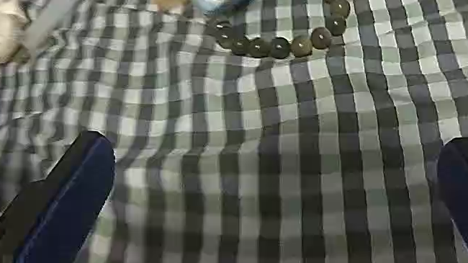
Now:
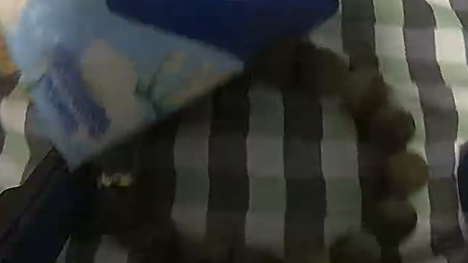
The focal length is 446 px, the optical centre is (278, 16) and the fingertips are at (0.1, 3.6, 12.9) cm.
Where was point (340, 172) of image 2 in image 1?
[315, 14]
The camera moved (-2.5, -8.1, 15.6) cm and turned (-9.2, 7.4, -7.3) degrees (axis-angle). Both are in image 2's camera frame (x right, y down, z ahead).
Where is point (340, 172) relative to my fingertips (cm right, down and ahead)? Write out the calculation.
In image 1: (315, 14)
Lens distortion: small
Without the rotation = (315, 14) rotated by (9.2, -7.4, 7.3) degrees = (262, -57)
Disparity in y = -57 − 172 = -229 px
Pixels from centre = -57 − 16 = -73 px
Depth = (focal length × move down − pixels from centre × move ahead) / disparity = (446 × (-8.1) − (-73) × 15.6) / (-229) = (-3612.6 − (-1138.8)) / (-229) = -2473.8 / (-229) = 10.8 cm
Right of the camera ≈ 1.6 cm
Down from the camera ≈ 4.0 cm
Offset = (right, down, depth) − fingertips = (1.6, 4.0, 10.8) − (0.1, 3.6, 12.9) = (1.5, 0.4, -2.1) cm
Would closing now pinch that exact spot? yes
